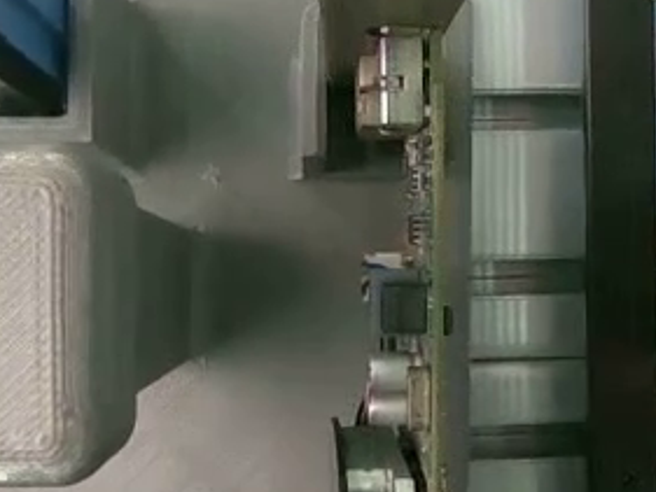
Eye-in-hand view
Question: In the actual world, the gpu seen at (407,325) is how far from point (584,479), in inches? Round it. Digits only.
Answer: 4

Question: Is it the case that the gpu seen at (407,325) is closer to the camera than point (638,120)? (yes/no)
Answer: yes

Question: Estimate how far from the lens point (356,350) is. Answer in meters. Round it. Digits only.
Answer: 0.22

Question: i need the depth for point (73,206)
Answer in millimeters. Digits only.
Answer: 76

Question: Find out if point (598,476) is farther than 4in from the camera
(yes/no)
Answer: yes

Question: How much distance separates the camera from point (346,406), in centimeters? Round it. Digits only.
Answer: 22

